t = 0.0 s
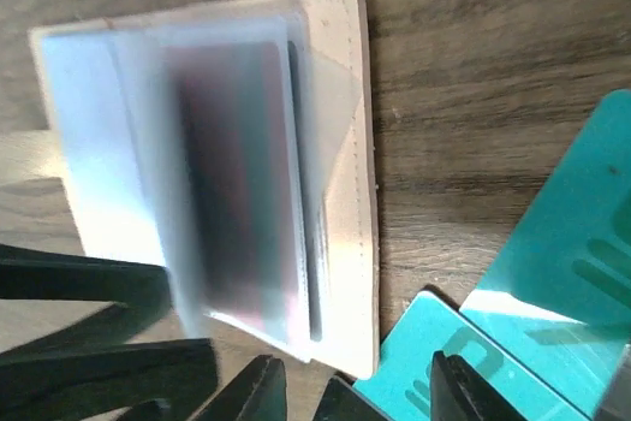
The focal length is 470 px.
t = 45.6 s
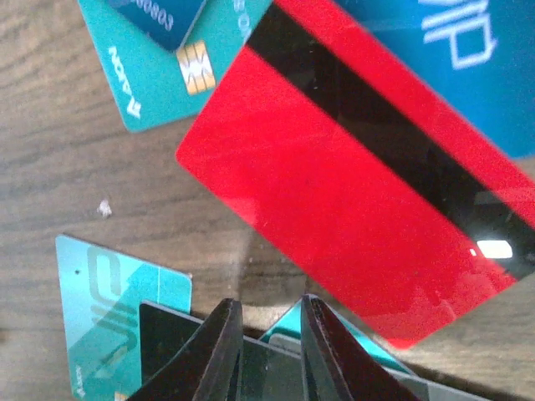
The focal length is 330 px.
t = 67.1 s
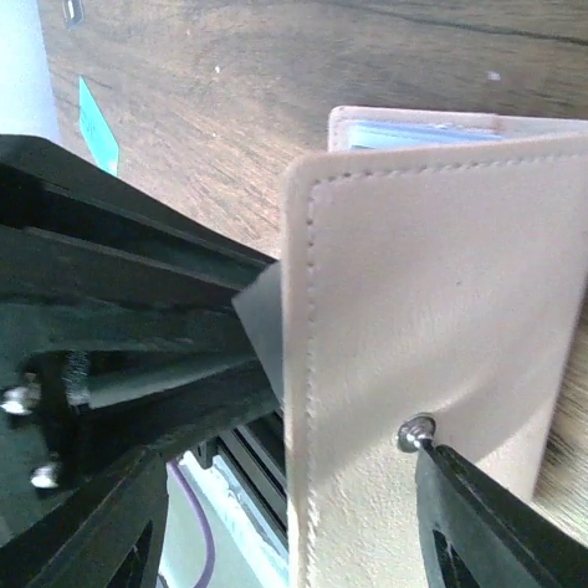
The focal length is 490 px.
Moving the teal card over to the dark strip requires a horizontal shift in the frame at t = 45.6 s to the right.
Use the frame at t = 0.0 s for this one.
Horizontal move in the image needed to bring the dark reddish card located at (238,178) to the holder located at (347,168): right.
